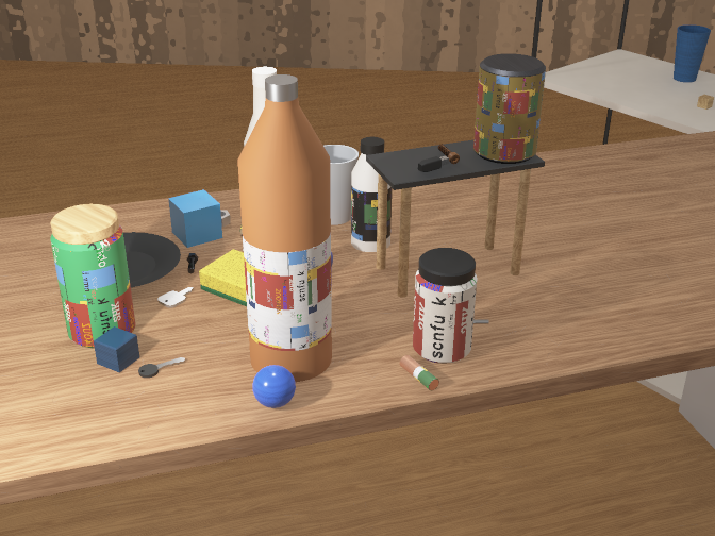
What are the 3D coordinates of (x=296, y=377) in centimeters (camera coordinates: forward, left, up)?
(95.2, 6.4, -11.3)

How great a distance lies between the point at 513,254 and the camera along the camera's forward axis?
1135 mm

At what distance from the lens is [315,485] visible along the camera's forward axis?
171.5 centimetres

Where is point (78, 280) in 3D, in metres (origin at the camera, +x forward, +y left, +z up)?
(0.954, 0.292, -0.013)

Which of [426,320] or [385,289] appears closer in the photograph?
[426,320]

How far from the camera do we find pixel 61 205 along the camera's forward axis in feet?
8.938

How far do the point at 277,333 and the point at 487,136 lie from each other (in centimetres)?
34.2

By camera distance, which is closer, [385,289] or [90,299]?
[90,299]

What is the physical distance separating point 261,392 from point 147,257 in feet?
1.159

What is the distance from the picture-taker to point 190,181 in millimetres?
2879

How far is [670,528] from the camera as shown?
163.2 centimetres

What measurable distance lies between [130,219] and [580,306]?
2.029 ft

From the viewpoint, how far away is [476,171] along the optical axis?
3.437ft

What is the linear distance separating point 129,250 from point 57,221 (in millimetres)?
239

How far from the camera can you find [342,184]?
4.024 ft

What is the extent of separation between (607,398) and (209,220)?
1.092 m

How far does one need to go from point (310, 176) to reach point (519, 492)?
3.449 feet

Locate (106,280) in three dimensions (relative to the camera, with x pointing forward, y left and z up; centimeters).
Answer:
(96.3, 26.4, -1.3)

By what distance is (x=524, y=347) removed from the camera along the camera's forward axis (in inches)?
39.88

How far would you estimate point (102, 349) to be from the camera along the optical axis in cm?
96.1
